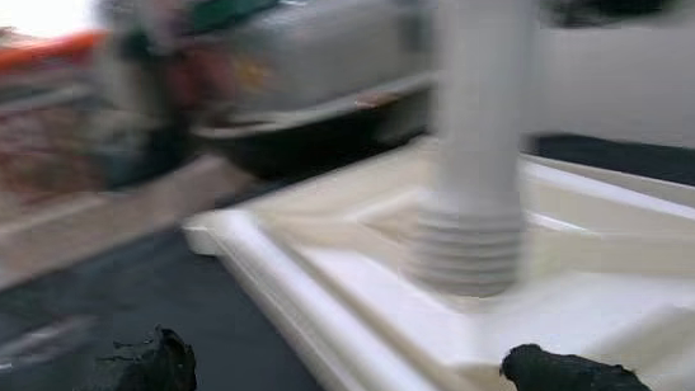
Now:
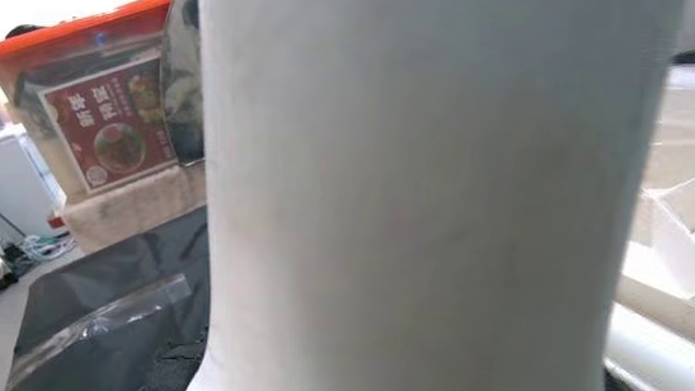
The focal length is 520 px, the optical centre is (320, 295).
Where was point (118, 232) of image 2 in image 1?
[35, 258]
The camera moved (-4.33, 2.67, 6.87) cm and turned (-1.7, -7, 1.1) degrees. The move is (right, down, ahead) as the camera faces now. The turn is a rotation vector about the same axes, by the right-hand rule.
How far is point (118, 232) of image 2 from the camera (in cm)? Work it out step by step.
In image 1: (35, 258)
Lens distortion: small
Corrected for the turn = (35, 258) rotated by (1.7, 7, -1.1) degrees = (112, 250)
Parallax in y = 250 - 232 = 18 px
Pixels from centre = 250 - 295 = -45 px
Depth = (focal length * move down - pixels from centre * move ahead) / parallax = (520 * 2.67 - (-45) * 6.87) / 18 = (1388.4 - (-309.15)) / 18 = 1697.55 / 18 = 94.3 cm
